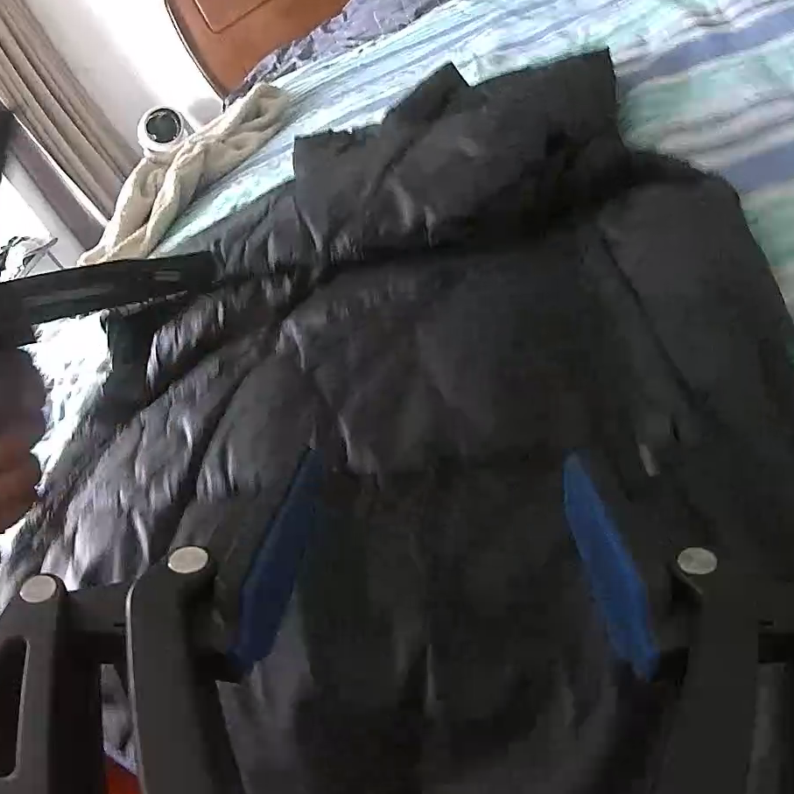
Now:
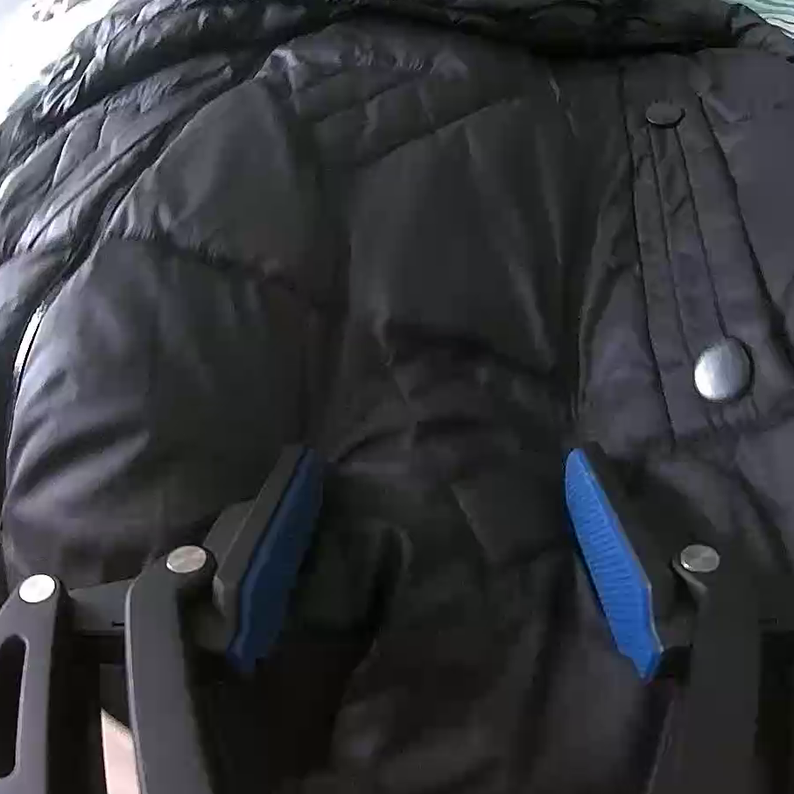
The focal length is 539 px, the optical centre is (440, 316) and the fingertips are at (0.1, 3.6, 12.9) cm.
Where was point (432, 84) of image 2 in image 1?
[391, 314]
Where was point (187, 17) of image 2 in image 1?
[210, 311]
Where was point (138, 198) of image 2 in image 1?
[211, 462]
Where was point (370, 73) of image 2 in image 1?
[348, 320]
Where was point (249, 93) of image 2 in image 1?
[270, 365]
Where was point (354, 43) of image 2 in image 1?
[333, 300]
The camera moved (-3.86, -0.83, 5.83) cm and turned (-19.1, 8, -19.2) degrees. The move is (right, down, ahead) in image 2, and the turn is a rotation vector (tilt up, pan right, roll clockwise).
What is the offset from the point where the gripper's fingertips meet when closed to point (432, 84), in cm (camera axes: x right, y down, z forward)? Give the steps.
In image 1: (391, 314)
Lens distortion: small
With the camera's turn undone = (391, 314) rotated by (19.1, -8, 19.2) degrees = (344, 97)
Shift in x = 344 - 432 = -88 px
Pixels from centre = 344 - 440 = -96 px
Depth = (focal length · move right - pixels from centre · move ahead) / shift = (539 · (-3.86) - (-96) · 5.83) / (-88) = (-2080.54 - (-559.68)) / (-88) = -1520.86 / (-88) = 17.3 cm
Right of the camera ≈ -0.3 cm
Down from the camera ≈ -8.0 cm
From the fingertips = (right, down, depth) - fingertips = (-0.3, -8.0, 17.3) - (0.1, 3.6, 12.9) = (-0.4, -11.6, 4.4) cm
Would closing now pinch that exact spot? no
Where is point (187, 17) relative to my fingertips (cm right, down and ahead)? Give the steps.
In image 1: (210, 311)
Lens distortion: too large to triangulate
Depth ≈ 23.1 cm
Right of the camera ≈ -13.5 cm
Down from the camera ≈ -16.0 cm
From the fingertips = (right, down, depth) - fingertips = (-13.5, -16.0, 23.1) - (0.1, 3.6, 12.9) = (-13.6, -19.6, 10.2) cm
Would closing now pinch that exact spot? no
